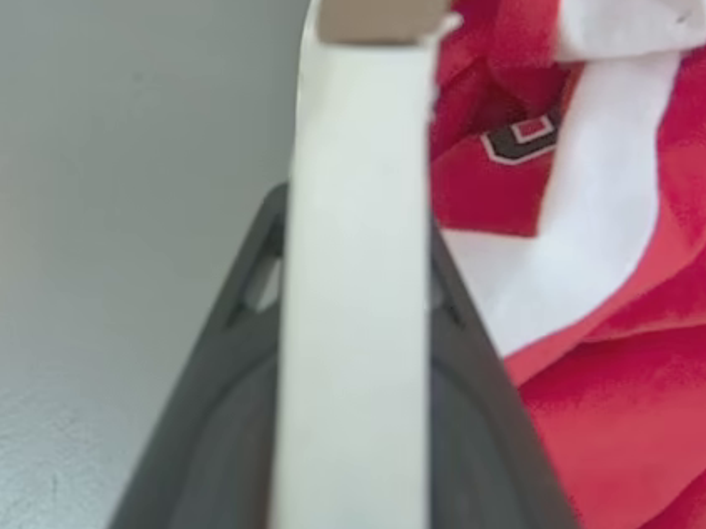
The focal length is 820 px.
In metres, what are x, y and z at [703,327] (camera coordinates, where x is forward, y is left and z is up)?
(0.149, -0.061, -0.011)

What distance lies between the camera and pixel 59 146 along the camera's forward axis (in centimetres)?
19.9

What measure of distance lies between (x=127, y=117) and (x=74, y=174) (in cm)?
2.0

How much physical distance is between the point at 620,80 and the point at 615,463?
0.233 feet

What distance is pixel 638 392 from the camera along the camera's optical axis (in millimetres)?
147

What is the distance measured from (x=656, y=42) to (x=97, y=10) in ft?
0.44

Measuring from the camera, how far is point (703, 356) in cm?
14.8

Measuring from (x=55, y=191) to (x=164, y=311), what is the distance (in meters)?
0.04

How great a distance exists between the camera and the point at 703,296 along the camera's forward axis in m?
0.14

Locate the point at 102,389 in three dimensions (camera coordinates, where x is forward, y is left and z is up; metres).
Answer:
(0.220, 0.067, -0.033)

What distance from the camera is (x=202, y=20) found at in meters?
0.20

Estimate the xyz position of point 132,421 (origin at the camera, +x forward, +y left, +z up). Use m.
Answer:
(0.225, 0.060, -0.042)

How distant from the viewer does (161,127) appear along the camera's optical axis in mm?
203

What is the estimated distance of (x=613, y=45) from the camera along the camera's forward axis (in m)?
0.12

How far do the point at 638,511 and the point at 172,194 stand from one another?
128 mm

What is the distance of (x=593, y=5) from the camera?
114mm

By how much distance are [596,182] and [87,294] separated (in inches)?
5.61

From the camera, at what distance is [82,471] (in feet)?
0.74
